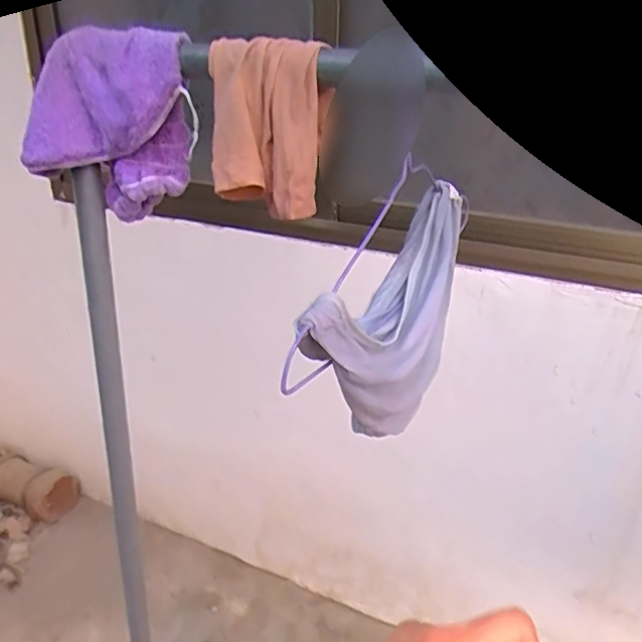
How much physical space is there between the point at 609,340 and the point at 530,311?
140mm

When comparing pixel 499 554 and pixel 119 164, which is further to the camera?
pixel 499 554

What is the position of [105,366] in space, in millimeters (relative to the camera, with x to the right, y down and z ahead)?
(-292, 62, 771)

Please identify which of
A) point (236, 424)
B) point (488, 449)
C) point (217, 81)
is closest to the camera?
point (217, 81)

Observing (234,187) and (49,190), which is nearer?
(234,187)

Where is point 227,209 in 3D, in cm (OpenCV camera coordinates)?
(-20.8, -24.9, 127.4)

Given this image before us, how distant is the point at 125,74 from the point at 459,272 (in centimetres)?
72.2

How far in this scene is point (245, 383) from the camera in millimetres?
1623

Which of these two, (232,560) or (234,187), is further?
(232,560)

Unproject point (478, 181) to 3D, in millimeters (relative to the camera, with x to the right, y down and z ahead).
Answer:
(292, -258, 1055)

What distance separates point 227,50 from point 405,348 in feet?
1.022

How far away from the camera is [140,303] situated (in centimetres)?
139.0

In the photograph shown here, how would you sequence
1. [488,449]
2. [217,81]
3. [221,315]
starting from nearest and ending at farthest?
[217,81] → [488,449] → [221,315]

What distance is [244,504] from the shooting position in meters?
1.779

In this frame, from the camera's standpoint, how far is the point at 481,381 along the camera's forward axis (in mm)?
1144

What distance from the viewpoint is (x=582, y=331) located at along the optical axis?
3.336 feet

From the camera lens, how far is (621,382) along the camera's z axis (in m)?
1.038

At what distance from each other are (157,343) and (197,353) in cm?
12.6

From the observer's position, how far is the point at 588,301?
0.996 m

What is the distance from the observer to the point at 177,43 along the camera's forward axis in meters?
0.535

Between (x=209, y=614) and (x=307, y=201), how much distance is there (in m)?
1.417

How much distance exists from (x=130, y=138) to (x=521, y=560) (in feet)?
3.878

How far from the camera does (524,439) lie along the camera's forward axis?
1.150 metres
